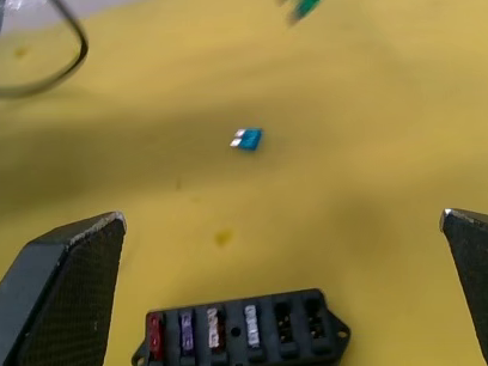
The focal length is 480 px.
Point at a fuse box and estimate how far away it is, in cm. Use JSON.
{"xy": [245, 348], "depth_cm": 21.4}
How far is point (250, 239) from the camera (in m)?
0.280
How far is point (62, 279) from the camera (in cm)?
6.9
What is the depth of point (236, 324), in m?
0.222
